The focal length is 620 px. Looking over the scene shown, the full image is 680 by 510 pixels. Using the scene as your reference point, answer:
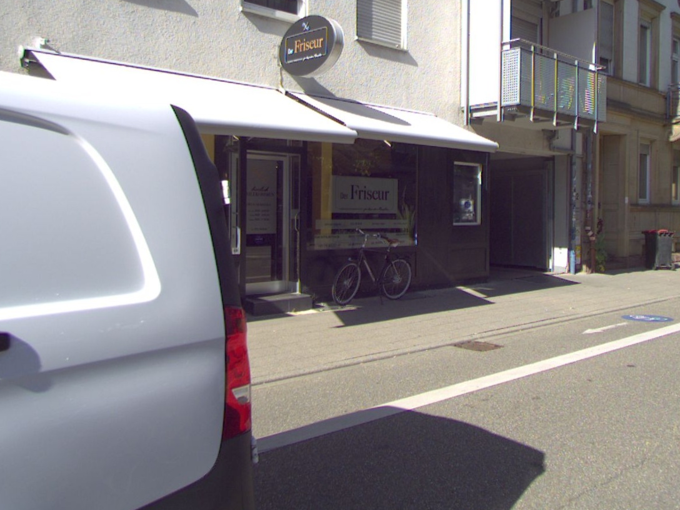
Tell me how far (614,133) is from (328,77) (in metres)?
10.4

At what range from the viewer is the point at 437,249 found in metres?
11.8

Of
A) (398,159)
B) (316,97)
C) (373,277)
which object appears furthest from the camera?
(398,159)

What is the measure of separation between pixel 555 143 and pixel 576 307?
506 centimetres

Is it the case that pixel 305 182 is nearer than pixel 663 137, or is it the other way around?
pixel 305 182

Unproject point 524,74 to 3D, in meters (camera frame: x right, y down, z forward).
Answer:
(3.30, -3.08, 10.88)

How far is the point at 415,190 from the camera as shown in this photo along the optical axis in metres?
11.4

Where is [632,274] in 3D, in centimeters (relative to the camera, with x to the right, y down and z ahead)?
(697, 43, 1489)

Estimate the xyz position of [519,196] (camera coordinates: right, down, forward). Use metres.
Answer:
(4.61, -1.45, 15.82)

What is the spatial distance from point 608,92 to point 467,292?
5.48m

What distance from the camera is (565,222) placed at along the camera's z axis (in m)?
15.0

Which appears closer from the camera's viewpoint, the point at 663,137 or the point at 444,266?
the point at 444,266

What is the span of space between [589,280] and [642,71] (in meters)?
8.31

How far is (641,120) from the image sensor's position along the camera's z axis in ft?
55.8

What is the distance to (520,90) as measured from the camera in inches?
429

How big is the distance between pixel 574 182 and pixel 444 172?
4767 millimetres

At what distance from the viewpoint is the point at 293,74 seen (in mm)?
9289

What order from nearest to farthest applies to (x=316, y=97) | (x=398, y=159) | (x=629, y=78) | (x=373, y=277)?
(x=316, y=97)
(x=373, y=277)
(x=398, y=159)
(x=629, y=78)

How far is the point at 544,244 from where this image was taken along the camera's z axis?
50.7 ft

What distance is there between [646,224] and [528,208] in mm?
4172

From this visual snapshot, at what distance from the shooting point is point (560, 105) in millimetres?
11810

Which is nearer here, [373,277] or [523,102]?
[373,277]

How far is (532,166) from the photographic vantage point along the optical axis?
1576 cm
